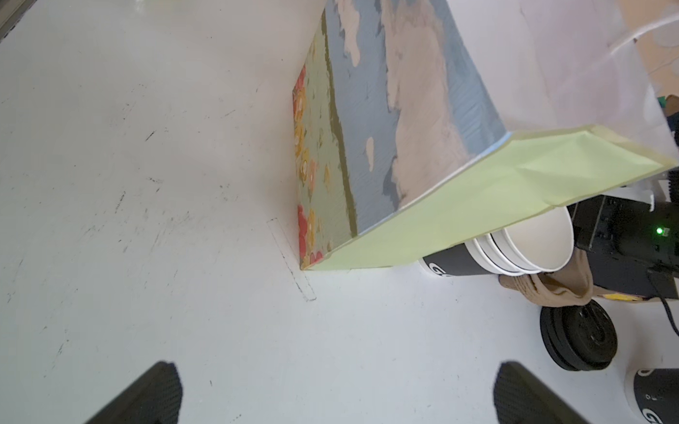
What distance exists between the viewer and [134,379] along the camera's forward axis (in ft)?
0.86

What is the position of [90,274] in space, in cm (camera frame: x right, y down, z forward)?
(-20.5, 4.7, 26.8)

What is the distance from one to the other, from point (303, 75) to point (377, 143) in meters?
0.20

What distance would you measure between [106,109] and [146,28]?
103mm

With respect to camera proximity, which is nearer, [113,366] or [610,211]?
[113,366]

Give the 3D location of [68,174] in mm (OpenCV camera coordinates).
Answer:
(-237, -31, 281)

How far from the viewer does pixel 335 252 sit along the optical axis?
0.25m

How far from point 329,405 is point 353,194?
0.671ft

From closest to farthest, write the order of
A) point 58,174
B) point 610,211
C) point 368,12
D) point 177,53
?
point 368,12 < point 58,174 < point 610,211 < point 177,53

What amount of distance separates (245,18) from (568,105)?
14.48 inches

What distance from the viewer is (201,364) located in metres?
0.28

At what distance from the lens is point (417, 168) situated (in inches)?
5.89

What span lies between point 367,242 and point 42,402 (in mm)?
257

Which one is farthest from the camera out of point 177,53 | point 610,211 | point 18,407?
point 177,53

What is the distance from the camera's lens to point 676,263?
0.28m

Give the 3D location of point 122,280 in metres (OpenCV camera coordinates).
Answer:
(-0.183, 0.053, 0.276)

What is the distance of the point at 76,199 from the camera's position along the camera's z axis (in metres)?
0.28

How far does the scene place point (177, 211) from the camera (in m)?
0.31

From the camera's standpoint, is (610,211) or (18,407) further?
(610,211)

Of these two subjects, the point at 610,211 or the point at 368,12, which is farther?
the point at 610,211

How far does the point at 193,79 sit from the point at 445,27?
1.016 feet

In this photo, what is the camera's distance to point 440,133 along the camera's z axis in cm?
13.2

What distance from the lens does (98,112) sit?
11.96 inches
